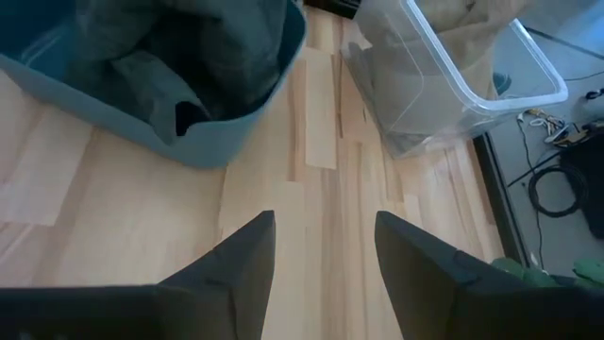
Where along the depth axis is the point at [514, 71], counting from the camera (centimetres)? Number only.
41.0
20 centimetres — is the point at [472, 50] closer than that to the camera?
no
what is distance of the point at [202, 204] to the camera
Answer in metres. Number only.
0.316
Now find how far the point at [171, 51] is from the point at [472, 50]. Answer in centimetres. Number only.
33.9
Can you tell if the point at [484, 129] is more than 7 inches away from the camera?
yes
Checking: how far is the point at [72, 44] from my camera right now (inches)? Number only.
13.6
